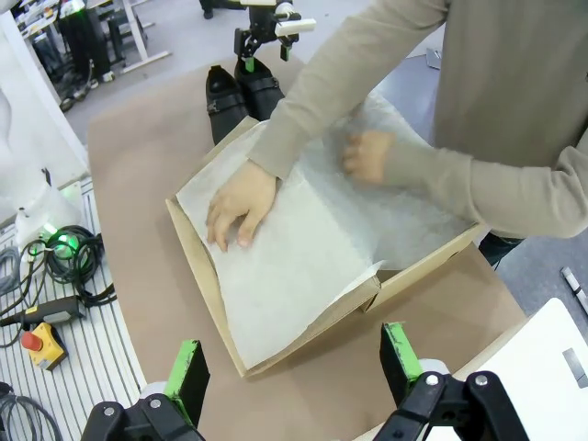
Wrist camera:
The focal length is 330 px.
the spot at x=156, y=51 to the spot at x=421, y=70 depth separation	60.1 centimeters
the spot at x=108, y=276 vs the spot at x=343, y=423 farther	the spot at x=108, y=276
nearer to lens (the spot at x=114, y=44 / the spot at x=522, y=127)	the spot at x=522, y=127
the spot at x=166, y=341 → the spot at x=156, y=51 length	288.1 centimeters
distance from the spot at x=343, y=423 to the spot at x=522, y=127	47.0 centimeters
the spot at x=166, y=341 depth	49.6 centimeters
direct distance the spot at x=421, y=70–the spot at x=108, y=276	215.9 centimeters
